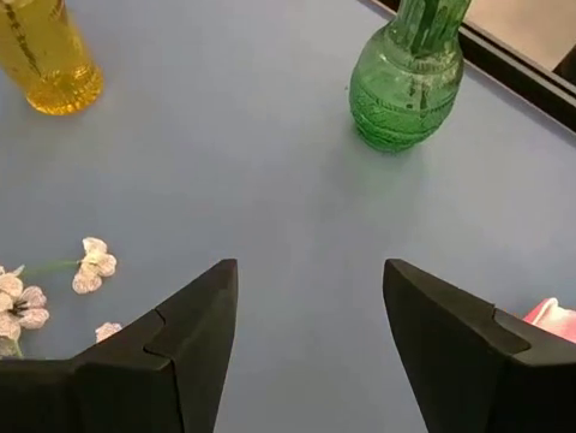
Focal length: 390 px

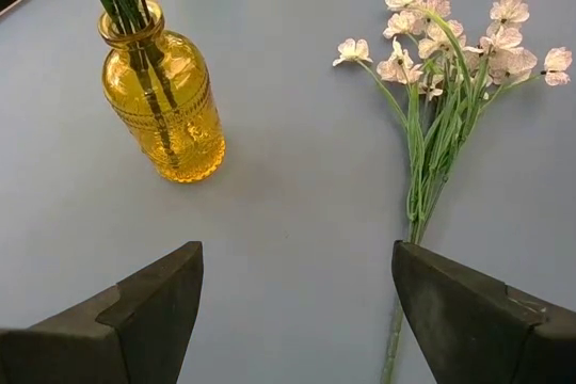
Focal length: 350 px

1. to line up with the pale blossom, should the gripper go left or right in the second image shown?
right
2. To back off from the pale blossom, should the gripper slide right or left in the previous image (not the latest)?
right
